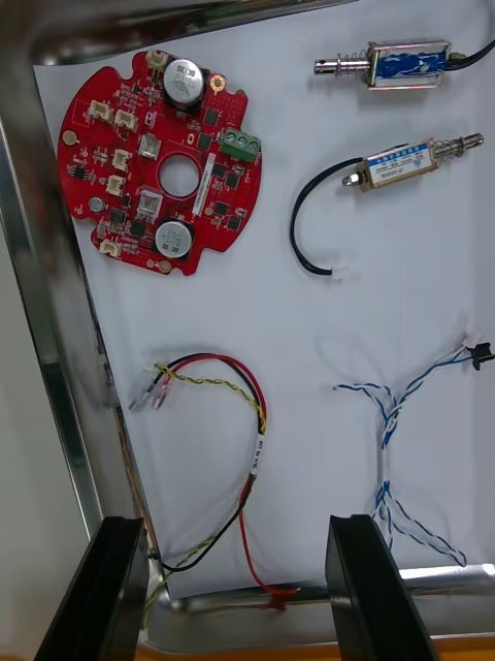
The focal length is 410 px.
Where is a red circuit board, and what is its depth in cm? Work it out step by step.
Position in the image: (161, 165)
Edge pixels: (125, 263), (192, 61)
Size in the image = sqrt((192 - 125)^2 + (263 - 61)^2) = 213 px
True size: about 9.0 cm
Distance from the camera = focal length * true size / size in the image = 410 * 9.0 / 213 = 17.3 cm
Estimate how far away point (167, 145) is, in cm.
18.1
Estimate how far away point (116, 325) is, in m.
0.210
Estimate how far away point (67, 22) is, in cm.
16.7
